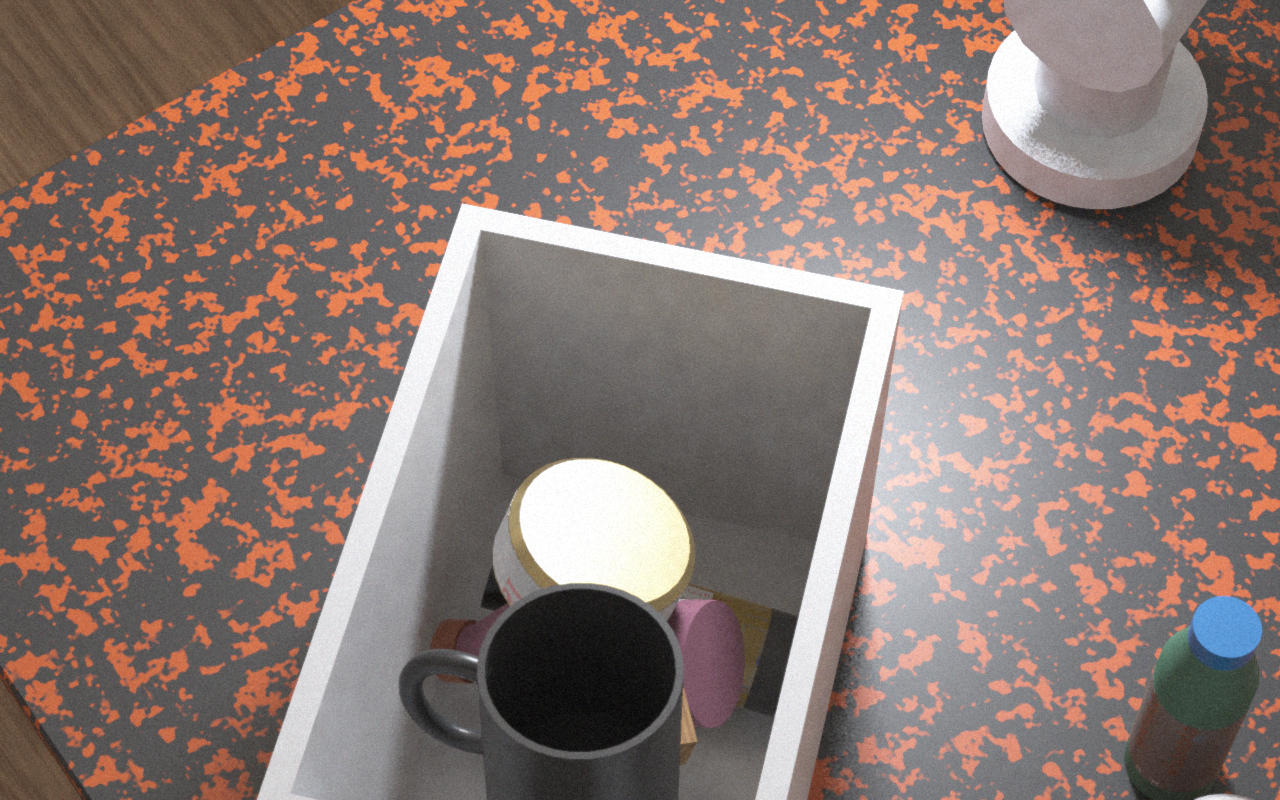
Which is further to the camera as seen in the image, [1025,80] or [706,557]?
[1025,80]

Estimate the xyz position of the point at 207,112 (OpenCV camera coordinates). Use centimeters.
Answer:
(-24.3, -16.2, 147.2)

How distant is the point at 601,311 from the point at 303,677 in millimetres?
241

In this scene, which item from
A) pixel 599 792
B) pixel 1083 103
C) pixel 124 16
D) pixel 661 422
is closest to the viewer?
pixel 599 792

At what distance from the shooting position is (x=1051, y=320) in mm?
1398

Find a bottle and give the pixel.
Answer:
(1195, 702)

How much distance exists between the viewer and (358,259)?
1.419 metres

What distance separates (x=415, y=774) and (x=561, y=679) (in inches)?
7.41

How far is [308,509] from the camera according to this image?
1338 millimetres

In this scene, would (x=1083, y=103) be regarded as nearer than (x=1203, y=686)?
No

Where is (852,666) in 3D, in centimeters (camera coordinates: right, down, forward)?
(10.5, 13.1, 129.1)

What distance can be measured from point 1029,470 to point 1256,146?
0.253 meters

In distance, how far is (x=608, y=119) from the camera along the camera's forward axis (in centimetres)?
146.9

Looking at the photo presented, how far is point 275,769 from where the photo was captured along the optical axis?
1.024 metres

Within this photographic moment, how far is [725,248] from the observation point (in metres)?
1.423

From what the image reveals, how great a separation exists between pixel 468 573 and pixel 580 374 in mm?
130

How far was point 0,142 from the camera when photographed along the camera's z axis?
2585 millimetres

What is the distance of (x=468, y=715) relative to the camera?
127.4cm
